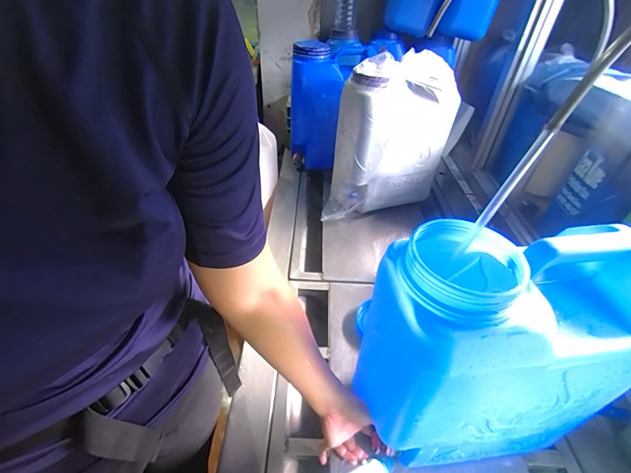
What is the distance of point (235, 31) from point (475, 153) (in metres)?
1.27

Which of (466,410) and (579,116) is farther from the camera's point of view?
(579,116)

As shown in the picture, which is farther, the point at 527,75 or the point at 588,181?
the point at 527,75

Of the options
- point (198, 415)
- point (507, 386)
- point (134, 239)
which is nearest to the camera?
point (134, 239)

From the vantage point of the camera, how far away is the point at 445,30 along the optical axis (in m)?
1.22

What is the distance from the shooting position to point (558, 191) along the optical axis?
0.91 meters

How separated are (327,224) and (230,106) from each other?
80.5 cm

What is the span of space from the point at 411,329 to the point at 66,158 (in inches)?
11.96

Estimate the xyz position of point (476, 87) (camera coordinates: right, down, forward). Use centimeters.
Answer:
(64.8, -60.1, 131.7)

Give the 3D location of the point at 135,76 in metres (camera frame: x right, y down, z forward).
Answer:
(-0.099, -0.088, 0.180)

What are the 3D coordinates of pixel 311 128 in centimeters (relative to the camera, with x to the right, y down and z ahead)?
(-1.3, -37.8, 114.1)

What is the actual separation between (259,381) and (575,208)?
0.88 m

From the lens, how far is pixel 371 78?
2.610ft

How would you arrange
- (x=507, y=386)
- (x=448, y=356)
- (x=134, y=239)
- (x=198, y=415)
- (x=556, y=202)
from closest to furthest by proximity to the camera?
(x=134, y=239) → (x=448, y=356) → (x=507, y=386) → (x=198, y=415) → (x=556, y=202)

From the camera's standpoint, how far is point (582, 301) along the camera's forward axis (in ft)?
1.19

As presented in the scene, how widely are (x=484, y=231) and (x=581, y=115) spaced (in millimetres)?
675

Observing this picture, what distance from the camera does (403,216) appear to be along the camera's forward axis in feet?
3.51

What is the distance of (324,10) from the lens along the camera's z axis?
4.081ft

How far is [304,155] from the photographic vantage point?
1.22m

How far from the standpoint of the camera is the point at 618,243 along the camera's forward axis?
352mm

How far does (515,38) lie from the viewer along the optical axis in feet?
3.53

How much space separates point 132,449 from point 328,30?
139.6 cm

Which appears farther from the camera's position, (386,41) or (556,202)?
(386,41)
